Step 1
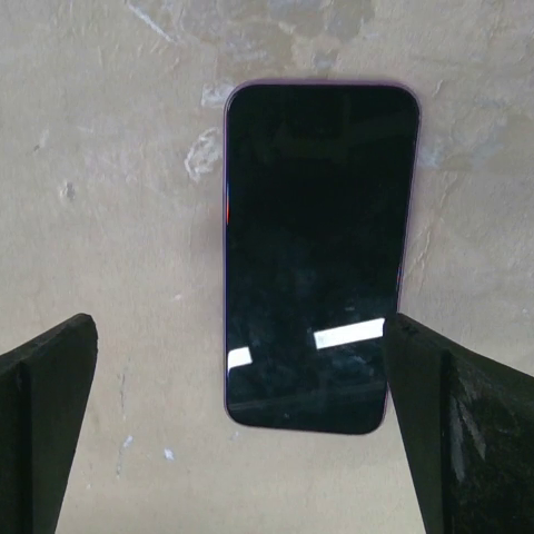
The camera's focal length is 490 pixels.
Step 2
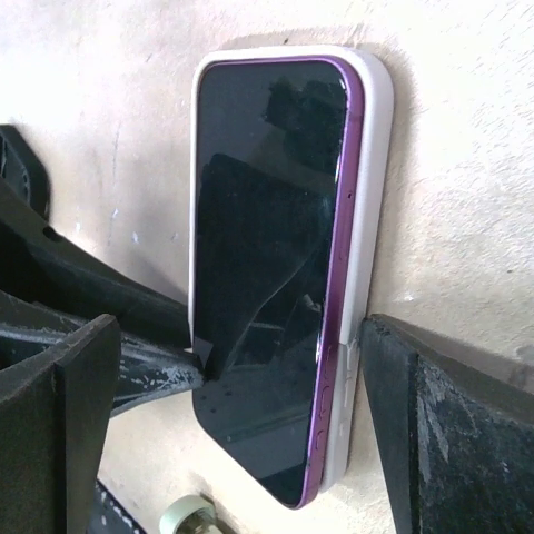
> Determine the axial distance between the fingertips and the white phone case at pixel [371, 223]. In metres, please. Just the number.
0.013
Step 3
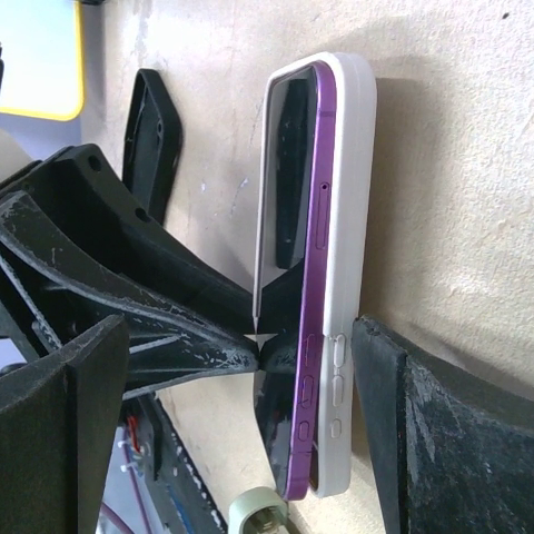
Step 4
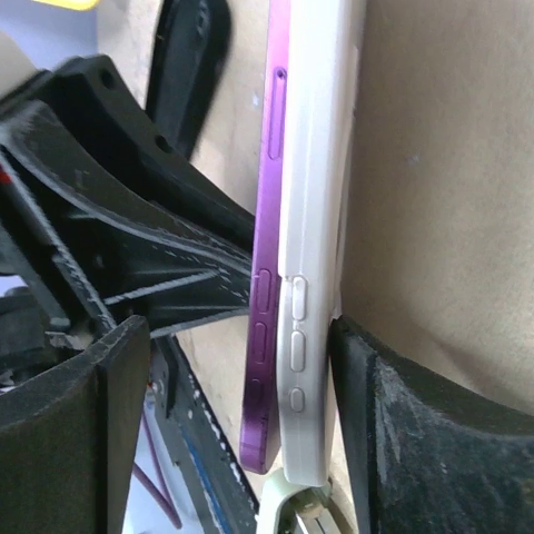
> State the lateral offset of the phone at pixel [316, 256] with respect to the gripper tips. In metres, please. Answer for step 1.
right by 0.030
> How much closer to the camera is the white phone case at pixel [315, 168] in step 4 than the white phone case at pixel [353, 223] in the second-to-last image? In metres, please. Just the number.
0.025
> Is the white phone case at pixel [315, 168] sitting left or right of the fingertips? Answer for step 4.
right
